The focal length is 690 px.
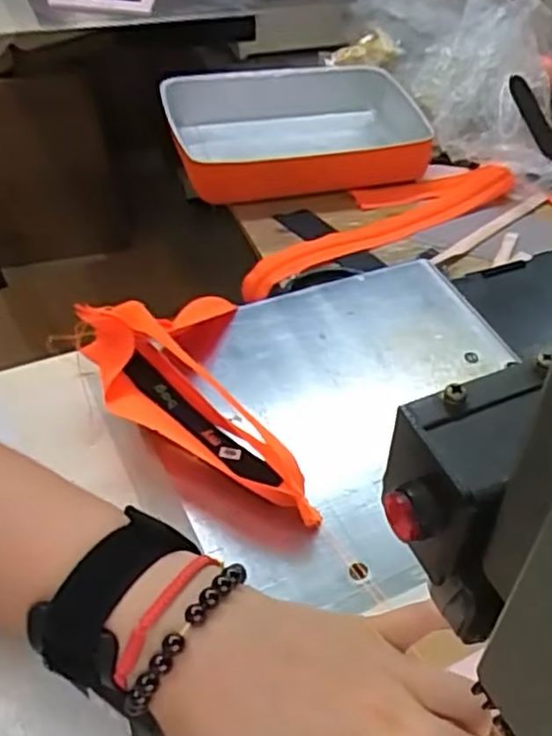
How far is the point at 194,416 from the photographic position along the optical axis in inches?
16.50

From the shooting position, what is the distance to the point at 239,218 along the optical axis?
736mm

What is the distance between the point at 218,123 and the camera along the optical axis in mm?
853

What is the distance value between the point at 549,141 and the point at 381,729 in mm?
715

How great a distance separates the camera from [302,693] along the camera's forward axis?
0.234m

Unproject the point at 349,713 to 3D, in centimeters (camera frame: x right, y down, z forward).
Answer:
(2.8, 12.8, 23.5)

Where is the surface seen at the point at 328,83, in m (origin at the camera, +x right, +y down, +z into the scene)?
(0.075, -0.321, 0.865)

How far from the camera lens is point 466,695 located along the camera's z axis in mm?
252

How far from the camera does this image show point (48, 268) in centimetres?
174.1

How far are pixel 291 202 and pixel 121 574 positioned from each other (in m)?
0.563

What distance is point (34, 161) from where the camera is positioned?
1656mm

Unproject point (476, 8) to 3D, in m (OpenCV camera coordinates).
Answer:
(0.252, -0.419, 0.864)

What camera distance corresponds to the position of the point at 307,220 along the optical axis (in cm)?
73.3

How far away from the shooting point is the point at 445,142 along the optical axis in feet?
2.600

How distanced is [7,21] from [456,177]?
502mm
